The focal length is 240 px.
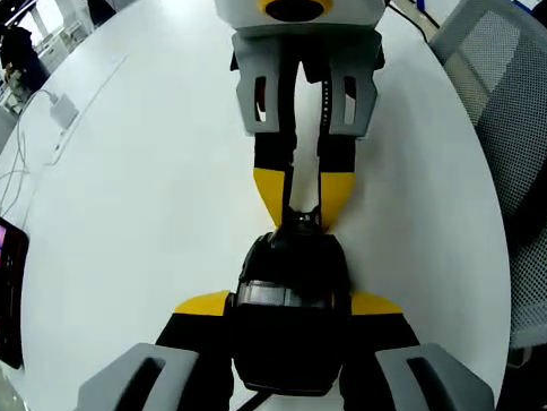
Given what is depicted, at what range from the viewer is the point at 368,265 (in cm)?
16.5

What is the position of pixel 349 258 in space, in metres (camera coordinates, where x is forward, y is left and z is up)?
(0.169, -0.056, -0.040)

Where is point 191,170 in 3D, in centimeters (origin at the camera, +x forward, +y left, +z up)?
(21.7, 7.8, 3.2)

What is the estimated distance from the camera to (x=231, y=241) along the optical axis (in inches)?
7.24

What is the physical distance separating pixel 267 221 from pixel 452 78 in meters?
0.35

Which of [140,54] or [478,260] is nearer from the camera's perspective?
[478,260]

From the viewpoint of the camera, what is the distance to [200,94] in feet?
0.86

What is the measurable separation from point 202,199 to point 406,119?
0.715 feet

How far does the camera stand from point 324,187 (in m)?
0.15

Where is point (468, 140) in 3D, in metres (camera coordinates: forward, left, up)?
(0.192, -0.214, 0.067)

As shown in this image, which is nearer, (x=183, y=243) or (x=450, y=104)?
(x=183, y=243)

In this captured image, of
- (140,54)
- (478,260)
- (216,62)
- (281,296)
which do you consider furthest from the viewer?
(140,54)

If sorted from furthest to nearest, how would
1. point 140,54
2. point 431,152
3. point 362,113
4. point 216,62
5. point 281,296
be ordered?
point 140,54, point 216,62, point 431,152, point 362,113, point 281,296

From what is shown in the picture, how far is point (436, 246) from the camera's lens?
0.16m

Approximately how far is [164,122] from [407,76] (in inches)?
12.20

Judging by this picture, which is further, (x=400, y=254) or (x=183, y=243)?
(x=183, y=243)

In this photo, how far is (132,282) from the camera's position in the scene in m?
0.18

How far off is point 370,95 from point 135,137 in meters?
0.26

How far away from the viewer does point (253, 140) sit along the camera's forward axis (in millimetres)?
220

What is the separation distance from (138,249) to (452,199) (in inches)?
11.35

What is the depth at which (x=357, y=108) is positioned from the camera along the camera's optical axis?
0.12m

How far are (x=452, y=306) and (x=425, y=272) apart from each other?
0.04 m

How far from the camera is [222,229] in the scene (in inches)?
7.44
